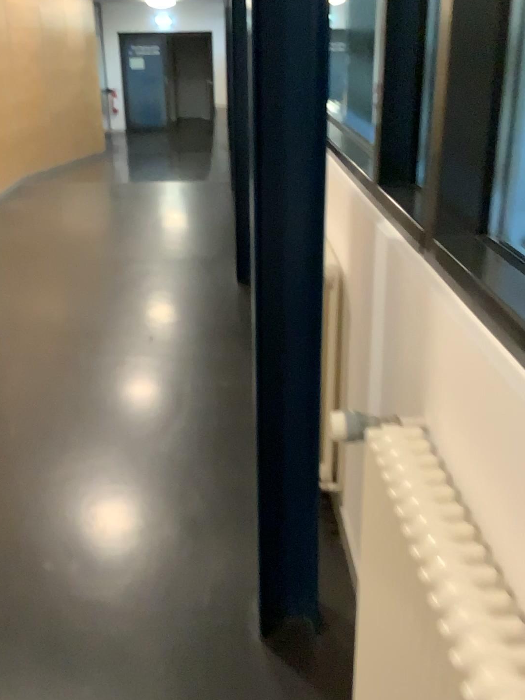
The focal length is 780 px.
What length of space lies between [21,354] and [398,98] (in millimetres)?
2683

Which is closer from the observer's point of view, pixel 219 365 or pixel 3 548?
pixel 3 548

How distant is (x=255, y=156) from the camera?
66.4 inches

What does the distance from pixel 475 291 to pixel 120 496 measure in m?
1.84

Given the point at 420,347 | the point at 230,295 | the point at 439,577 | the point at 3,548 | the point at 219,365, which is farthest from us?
the point at 230,295

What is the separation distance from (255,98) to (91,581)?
144 cm

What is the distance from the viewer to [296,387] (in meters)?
1.80

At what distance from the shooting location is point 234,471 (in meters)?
2.85

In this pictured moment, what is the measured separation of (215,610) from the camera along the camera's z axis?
215cm

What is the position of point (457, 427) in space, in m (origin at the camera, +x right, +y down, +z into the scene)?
(0.29, 0.12, 1.18)

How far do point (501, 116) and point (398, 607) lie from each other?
0.81 metres

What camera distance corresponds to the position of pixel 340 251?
1796mm

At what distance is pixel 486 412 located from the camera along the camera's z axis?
3.43 feet

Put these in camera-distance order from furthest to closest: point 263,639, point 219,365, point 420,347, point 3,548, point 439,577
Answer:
point 219,365 → point 3,548 → point 263,639 → point 420,347 → point 439,577

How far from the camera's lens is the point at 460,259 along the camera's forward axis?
131cm

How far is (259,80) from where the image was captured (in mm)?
1612

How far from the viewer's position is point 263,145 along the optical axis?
5.41 feet

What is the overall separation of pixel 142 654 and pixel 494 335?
1394mm

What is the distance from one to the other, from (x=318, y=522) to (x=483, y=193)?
4.61ft

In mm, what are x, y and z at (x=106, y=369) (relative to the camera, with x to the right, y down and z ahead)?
(-749, 91, 3755)

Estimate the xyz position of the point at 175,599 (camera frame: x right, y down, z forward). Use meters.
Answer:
(-0.24, 0.70, 2.20)

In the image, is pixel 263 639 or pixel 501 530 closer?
pixel 501 530

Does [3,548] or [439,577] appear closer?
[439,577]
